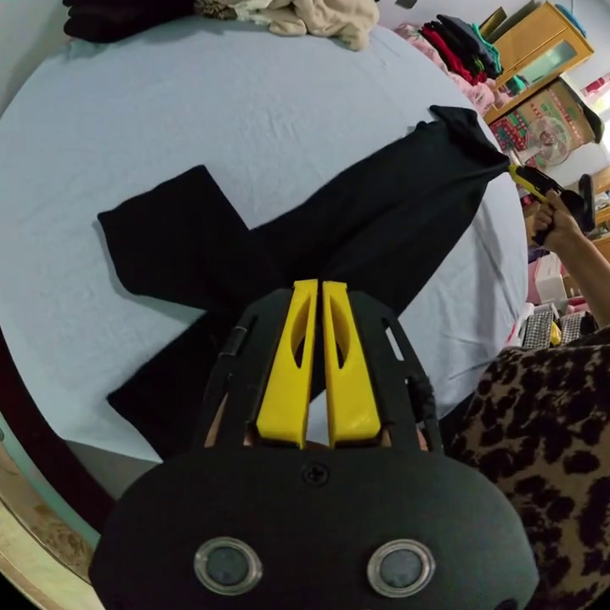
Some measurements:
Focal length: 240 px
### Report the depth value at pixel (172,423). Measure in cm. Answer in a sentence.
From where the picture was taken, pixel (172,423) is about 24.1cm away.

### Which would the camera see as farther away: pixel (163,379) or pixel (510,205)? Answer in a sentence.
As for pixel (163,379) and pixel (510,205), the farther away is pixel (510,205).

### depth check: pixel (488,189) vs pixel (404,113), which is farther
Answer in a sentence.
Out of pixel (488,189) and pixel (404,113), the one further from the camera is pixel (488,189).

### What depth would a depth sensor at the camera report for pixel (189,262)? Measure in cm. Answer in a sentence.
The depth at pixel (189,262) is 27.6cm.

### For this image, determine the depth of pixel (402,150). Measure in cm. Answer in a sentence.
Pixel (402,150) lies at roughly 43.1cm from the camera.

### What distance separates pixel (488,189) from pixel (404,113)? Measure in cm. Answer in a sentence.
In the real scene, pixel (488,189) and pixel (404,113) are separated by 35.6cm, point to point.

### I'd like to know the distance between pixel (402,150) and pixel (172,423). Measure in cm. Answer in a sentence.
A string stretched from pixel (402,150) to pixel (172,423) would measure 63.3cm.

